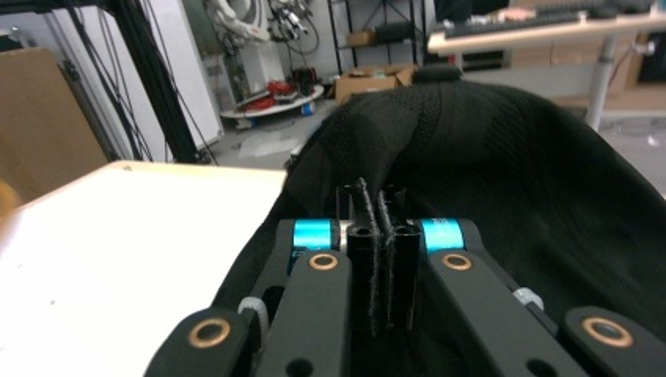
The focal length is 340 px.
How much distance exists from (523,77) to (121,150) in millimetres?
2097

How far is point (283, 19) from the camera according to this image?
113.37 inches

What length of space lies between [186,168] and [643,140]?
2142 mm

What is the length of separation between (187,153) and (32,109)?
2.664 feet

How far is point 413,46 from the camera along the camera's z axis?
2.890 meters

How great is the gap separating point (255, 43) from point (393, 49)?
1.231m

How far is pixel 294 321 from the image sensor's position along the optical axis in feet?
0.179

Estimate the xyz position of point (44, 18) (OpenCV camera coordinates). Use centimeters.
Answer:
(-135.8, -80.1, 160.0)

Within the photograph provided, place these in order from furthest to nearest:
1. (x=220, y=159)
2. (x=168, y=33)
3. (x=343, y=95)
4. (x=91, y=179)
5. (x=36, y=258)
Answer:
(x=343, y=95)
(x=220, y=159)
(x=168, y=33)
(x=91, y=179)
(x=36, y=258)

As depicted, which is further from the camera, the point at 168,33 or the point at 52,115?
the point at 168,33

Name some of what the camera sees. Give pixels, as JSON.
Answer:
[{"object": "black fabric", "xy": [504, 150]}]

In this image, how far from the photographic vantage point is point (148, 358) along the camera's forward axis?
258 millimetres

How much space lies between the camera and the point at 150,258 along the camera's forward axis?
372 mm

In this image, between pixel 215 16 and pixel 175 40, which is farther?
pixel 215 16

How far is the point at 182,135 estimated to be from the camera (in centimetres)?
142.2

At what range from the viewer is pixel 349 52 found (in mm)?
3338

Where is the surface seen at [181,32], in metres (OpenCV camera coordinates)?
(-0.954, -0.981, 2.136)

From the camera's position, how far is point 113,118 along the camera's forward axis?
5.814ft
